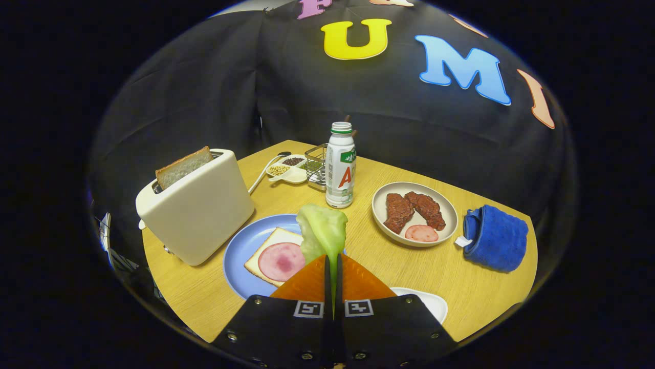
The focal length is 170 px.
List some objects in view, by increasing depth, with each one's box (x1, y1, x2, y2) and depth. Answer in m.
- ham slice: [258, 242, 305, 282]; 0.220 m
- blue plate: [223, 214, 301, 300]; 0.255 m
- white bread slice: [244, 227, 303, 287]; 0.271 m
- ham slice: [405, 225, 439, 242]; 0.282 m
- white plate: [372, 182, 458, 247]; 0.304 m
- white bottle: [325, 122, 356, 208]; 0.309 m
- brown fried chicken piece: [384, 193, 414, 234]; 0.331 m
- brown fried chicken piece: [405, 192, 446, 231]; 0.343 m
- metal wire basket: [304, 143, 328, 191]; 0.450 m
- white divided dish: [267, 154, 307, 184]; 0.497 m

